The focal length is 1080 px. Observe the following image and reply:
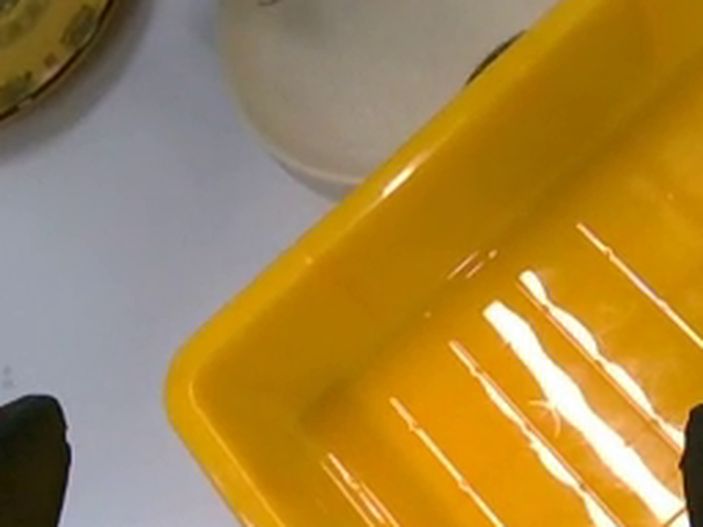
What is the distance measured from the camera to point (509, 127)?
1.044 ft

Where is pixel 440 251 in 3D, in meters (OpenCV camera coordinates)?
(0.028, -0.004, 0.339)

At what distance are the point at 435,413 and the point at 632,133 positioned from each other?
11.2cm

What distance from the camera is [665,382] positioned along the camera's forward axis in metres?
0.323

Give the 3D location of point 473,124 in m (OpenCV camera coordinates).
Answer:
(0.035, -0.040, 0.309)

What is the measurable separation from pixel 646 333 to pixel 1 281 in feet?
0.820

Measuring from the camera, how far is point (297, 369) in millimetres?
338

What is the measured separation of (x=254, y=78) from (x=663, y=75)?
15.6cm

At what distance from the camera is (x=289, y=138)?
15.75 inches

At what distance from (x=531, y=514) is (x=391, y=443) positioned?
0.051m

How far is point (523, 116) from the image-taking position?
319mm

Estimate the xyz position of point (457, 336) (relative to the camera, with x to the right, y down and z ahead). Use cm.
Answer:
(3.5, 2.4, 35.2)

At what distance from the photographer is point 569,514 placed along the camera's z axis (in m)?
0.321

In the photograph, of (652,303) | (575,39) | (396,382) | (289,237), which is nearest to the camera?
(575,39)

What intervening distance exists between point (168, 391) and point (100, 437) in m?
0.086

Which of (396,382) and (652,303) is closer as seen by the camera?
(652,303)

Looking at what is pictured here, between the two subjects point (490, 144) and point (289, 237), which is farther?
point (289, 237)

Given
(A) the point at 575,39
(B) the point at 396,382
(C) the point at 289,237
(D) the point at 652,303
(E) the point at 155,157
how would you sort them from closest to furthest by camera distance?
(A) the point at 575,39 < (D) the point at 652,303 < (B) the point at 396,382 < (C) the point at 289,237 < (E) the point at 155,157

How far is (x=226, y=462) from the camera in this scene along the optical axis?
300 millimetres

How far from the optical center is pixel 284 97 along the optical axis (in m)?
0.410

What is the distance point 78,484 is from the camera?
0.387 metres

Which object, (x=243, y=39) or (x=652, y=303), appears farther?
(x=243, y=39)

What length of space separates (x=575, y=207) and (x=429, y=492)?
10.4 centimetres
